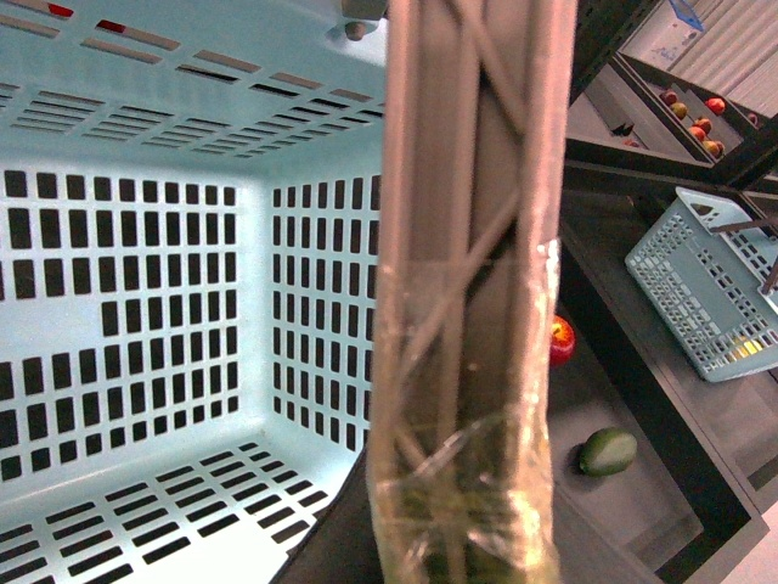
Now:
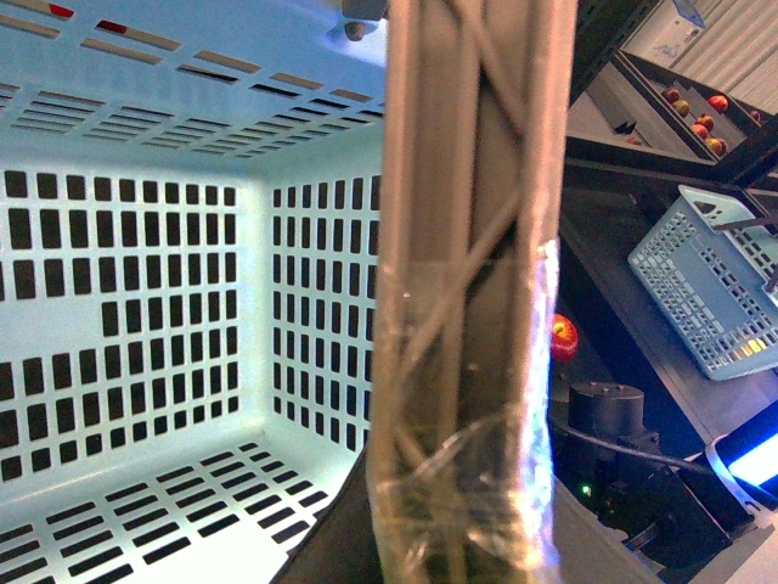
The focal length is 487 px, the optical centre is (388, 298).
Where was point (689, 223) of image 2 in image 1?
[686, 225]
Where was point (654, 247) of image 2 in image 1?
[651, 249]
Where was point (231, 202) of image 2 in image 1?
[231, 202]
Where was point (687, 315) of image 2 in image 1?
[683, 317]
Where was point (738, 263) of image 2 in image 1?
[734, 265]
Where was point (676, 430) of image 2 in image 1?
[673, 431]
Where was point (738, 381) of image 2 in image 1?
[734, 382]
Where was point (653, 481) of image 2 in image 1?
moved
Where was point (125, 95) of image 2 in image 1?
[125, 95]
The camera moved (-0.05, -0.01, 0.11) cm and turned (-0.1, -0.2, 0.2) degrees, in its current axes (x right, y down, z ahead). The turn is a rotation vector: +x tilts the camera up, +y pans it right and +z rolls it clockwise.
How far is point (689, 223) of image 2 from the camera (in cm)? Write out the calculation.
In image 1: (686, 225)
Lens distortion: small
Corrected for the turn = (686, 225) rotated by (0.1, 0.2, -0.2) degrees = (688, 223)
Disparity in x = 688 - 689 = -1 px, too small to triangulate
Estimated depth ≈ 99.9 cm
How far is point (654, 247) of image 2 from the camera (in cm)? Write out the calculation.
In image 1: (651, 249)
Lens distortion: small
Corrected for the turn = (651, 249) rotated by (0.1, 0.2, -0.2) degrees = (653, 247)
Disparity in x = 653 - 654 = -1 px, too small to triangulate
Estimated depth ≈ 105.7 cm
